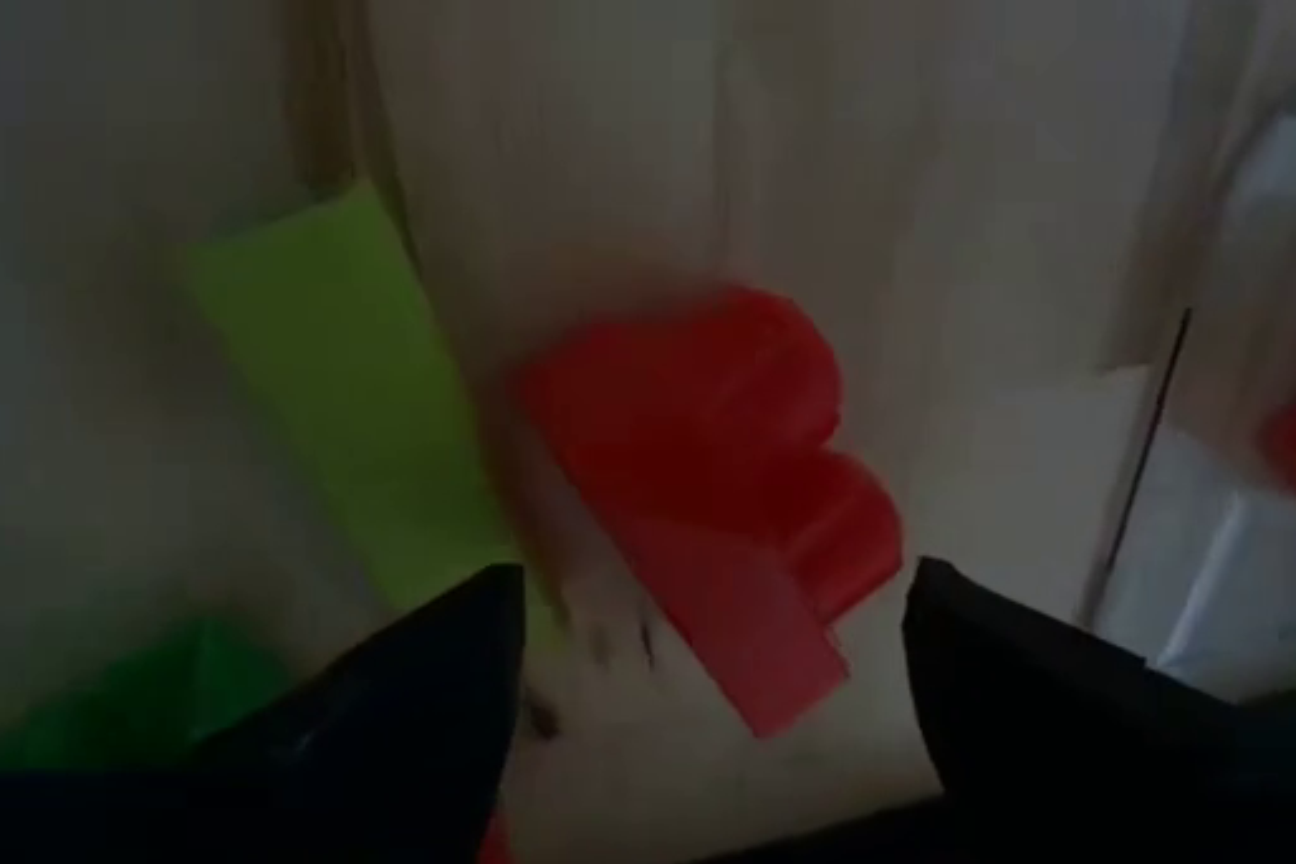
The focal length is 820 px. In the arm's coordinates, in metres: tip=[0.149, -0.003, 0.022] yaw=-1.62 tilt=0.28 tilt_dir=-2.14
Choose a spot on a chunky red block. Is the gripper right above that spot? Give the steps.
Chunky red block: pixel (706, 493)
Spot straight below the gripper: (709, 579)
Gap right in the image ≈ -0.001 m
Gap up in the image ≈ 0.013 m
Image right, in the arm's axes = (cos(yaw), sin(yaw)) = (cos(-1.62), sin(-1.62)) = (-0.049, -0.999)
Image up, in the arm's axes = (-sin(yaw), cos(yaw)) = (0.999, -0.049)
Move = gap right × image right + gap up × image up = -0.001 × (-0.049, -0.999) + 0.013 × (0.999, -0.049) = (0.013, 0.000) m
Target = tip + move = (0.149, -0.003) + (0.013, 0.000) = (0.162, -0.003) m
Length of the move = √(0.013² + 0.000²) = 0.013 m
Lined up (within 0.02 m)? 0.013 < 0.02, so yes
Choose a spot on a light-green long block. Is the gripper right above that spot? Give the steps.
Light-green long block: pixel (339, 380)
Spot straight below the gripper: (709, 579)
Gap right in the image ≈ -0.044 m
Gap up in the image ≈ 0.029 m
Image right, in the arm's axes = (cos(yaw), sin(yaw)) = (cos(-1.62), sin(-1.62)) = (-0.049, -0.999)
Image up, in the arm's axes = (-sin(yaw), cos(yaw)) = (0.999, -0.049)
Move = gap right × image right + gap up × image up = -0.044 × (-0.049, -0.999) + 0.029 × (0.999, -0.049) = (0.031, 0.043) m
Target = tip + move = (0.149, -0.003) + (0.031, 0.043) = (0.180, 0.040) m
Length of the move = √(0.031² + 0.043²) = 0.053 m
Lined up (within 0.02 m)? 0.053 ≥ 0.02, so no
